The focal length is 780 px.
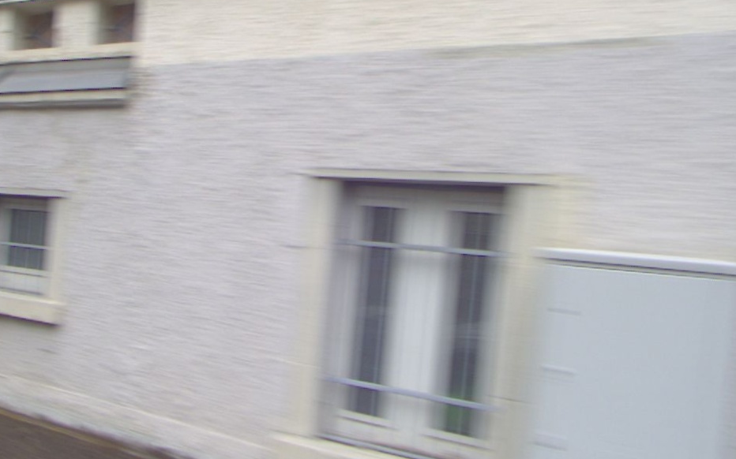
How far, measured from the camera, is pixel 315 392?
4.19 metres

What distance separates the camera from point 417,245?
4217 millimetres

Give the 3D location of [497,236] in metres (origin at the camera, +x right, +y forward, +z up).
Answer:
(0.63, 3.92, -0.04)

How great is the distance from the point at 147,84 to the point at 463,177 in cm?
218

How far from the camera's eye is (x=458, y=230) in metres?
4.10

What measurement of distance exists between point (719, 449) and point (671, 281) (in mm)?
628

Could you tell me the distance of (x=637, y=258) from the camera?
3.47 m

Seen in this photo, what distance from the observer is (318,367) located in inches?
166

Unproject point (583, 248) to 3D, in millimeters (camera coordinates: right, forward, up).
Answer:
(964, 3608, -87)

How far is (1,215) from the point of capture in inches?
225

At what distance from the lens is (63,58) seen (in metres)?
5.42

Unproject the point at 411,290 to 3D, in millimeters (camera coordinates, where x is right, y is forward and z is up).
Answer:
(229, 4193, -320)

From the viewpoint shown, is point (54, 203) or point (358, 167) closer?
point (358, 167)

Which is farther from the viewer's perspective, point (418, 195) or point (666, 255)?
point (418, 195)

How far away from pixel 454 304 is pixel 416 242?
0.37 meters

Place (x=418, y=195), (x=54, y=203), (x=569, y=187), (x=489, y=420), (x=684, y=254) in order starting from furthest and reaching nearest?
1. (x=54, y=203)
2. (x=418, y=195)
3. (x=489, y=420)
4. (x=569, y=187)
5. (x=684, y=254)

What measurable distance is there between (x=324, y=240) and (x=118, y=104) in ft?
5.67

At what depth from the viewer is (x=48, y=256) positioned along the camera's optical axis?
5.38 m

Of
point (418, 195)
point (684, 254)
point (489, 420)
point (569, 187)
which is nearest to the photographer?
point (684, 254)

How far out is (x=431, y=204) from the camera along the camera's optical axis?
417 cm

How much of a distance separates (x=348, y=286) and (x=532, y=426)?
1.41 m

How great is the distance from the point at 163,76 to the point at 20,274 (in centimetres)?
192

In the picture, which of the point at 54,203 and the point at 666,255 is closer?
the point at 666,255
